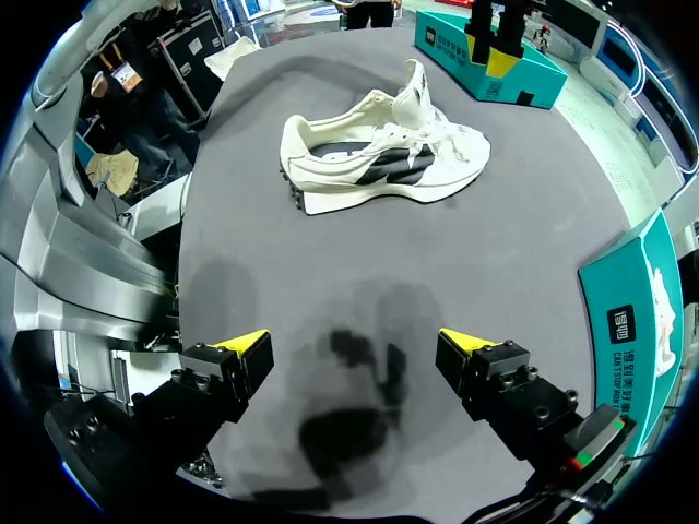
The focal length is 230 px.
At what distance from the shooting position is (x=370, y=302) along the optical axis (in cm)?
25.7

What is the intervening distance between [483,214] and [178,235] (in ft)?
2.727

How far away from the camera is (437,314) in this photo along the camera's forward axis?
0.246 m

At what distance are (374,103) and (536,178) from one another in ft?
1.027

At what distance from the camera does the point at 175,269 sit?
573 millimetres

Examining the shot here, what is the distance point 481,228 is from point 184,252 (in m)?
0.445

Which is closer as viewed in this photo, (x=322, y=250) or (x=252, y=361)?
(x=252, y=361)

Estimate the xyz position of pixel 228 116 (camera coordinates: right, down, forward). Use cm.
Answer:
(-29.4, -31.5, 41.6)

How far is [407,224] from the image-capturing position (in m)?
0.287

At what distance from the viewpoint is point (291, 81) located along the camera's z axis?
0.445m

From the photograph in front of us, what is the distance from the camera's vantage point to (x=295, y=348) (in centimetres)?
24.3

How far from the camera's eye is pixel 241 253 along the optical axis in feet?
0.950

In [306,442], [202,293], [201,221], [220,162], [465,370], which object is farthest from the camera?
[220,162]

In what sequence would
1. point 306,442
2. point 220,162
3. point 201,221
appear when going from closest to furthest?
point 306,442 < point 201,221 < point 220,162

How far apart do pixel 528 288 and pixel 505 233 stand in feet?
0.276

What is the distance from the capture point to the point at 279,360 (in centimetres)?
23.9

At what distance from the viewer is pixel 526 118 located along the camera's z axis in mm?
362

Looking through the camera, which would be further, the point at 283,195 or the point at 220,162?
the point at 220,162

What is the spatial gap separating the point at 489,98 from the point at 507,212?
30.7cm

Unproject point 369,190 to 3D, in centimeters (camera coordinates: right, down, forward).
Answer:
(1.9, -7.5, 28.0)

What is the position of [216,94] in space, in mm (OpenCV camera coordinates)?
(-1113, -1268, 1303)

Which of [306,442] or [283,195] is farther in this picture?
[283,195]

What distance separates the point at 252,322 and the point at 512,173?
451 mm
